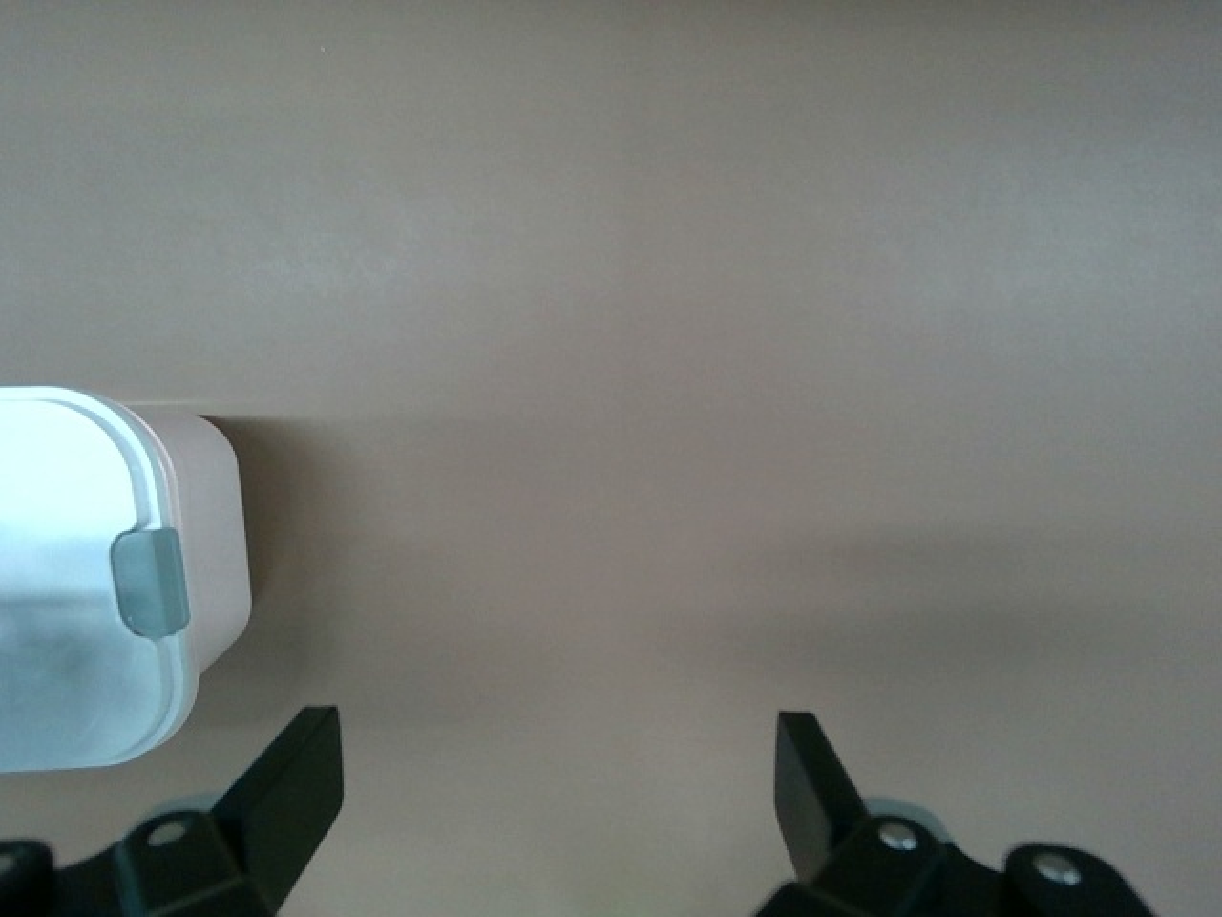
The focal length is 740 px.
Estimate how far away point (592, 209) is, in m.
0.559
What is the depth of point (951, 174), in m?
0.556
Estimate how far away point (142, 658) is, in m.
0.449
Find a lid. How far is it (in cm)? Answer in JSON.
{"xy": [96, 650], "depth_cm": 44.8}
